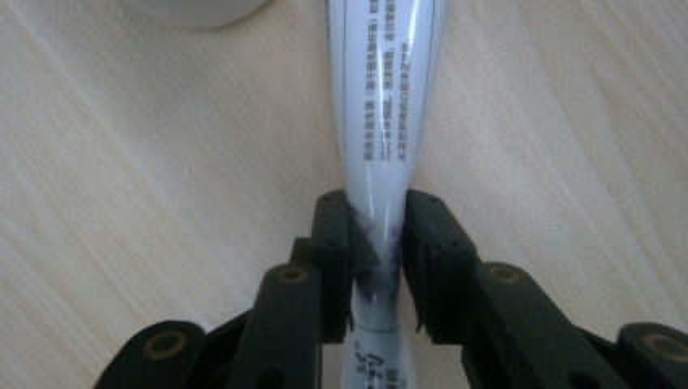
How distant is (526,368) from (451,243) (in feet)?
0.095

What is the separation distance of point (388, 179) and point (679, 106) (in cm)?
10.7

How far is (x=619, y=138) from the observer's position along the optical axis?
0.380ft

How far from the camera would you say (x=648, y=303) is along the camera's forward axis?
0.401 feet

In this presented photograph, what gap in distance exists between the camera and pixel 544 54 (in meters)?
0.114

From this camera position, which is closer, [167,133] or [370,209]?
[370,209]

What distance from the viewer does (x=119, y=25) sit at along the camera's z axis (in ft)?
0.399

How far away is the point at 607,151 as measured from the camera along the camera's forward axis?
11.7 centimetres

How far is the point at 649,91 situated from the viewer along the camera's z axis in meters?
0.113

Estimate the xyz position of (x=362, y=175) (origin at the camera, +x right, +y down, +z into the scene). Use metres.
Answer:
(0.004, -0.004, 0.080)

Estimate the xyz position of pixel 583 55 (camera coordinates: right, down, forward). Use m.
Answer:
(0.078, -0.045, 0.113)

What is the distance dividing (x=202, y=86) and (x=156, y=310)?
0.283ft

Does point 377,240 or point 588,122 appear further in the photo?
point 588,122

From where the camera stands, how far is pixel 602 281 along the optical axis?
0.122m

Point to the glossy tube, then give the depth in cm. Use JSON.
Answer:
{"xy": [382, 122], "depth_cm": 7.7}

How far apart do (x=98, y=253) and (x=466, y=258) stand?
13.4 centimetres

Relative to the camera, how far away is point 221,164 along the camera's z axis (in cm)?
12.6
